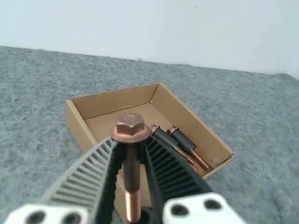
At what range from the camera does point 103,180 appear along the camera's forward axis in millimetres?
87

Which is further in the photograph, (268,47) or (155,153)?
(268,47)

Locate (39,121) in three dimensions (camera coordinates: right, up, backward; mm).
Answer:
(-140, -11, -270)

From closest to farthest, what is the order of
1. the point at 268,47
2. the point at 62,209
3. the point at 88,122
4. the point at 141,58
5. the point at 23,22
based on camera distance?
the point at 62,209
the point at 88,122
the point at 23,22
the point at 141,58
the point at 268,47

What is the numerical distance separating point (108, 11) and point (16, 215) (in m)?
0.398

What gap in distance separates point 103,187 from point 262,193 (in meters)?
0.273

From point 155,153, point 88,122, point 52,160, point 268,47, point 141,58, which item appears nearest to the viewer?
point 155,153

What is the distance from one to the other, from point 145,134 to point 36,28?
0.367 meters

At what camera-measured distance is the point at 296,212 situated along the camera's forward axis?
27.3cm

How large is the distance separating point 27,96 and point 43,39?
14.7 cm

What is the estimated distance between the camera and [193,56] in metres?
0.524

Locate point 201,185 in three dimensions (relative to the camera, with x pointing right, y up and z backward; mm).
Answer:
(21, -29, -85)

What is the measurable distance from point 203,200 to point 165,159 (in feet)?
0.101

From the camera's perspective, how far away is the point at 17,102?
286 millimetres

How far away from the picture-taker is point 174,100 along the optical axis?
331mm

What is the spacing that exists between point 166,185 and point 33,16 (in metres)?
0.395

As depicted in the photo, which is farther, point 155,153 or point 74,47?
point 74,47

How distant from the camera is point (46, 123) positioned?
0.271 meters

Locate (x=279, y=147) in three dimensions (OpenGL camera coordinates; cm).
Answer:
(23.6, -6.2, -38.6)

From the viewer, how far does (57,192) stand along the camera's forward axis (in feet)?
0.262

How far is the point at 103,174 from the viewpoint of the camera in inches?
3.55

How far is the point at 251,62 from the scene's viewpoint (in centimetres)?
59.7

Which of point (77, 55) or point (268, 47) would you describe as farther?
point (268, 47)
